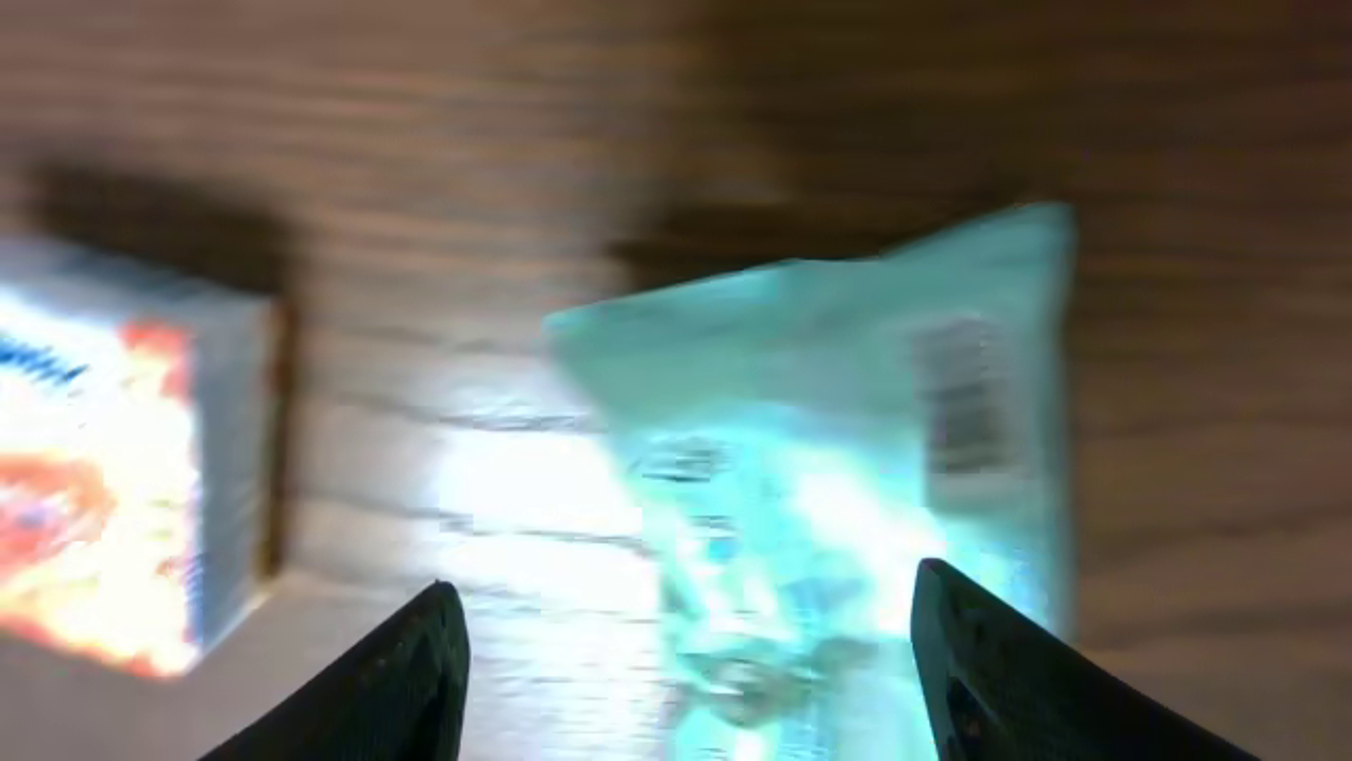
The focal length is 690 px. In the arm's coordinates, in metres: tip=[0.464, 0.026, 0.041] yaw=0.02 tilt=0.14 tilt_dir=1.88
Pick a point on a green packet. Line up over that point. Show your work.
Green packet: at (805, 495)
Going straight down, the gripper lands at: (675, 536)
Offset right in the picture ≈ 0.022 m
Offset up in the picture ≈ 0.009 m
Picture right, in the arm's axes = (cos(yaw), sin(yaw)) = (cos(0.02), sin(0.02)) = (1.000, 0.020)
Picture up, in the arm's axes = (-sin(yaw), cos(yaw)) = (-0.020, 1.000)
Move = offset right × picture right + offset up × picture up = 0.022 × (1.000, 0.020) + 0.009 × (-0.020, 1.000) = (0.022, 0.009) m
Target = tip + move = (0.464, 0.026) + (0.022, 0.009) = (0.486, 0.035) m
Distance to move = √(0.022² + 0.009²) = 0.024 m
Lined up before the move (within 0.02 m)? 0.024 ≥ 0.02, so no
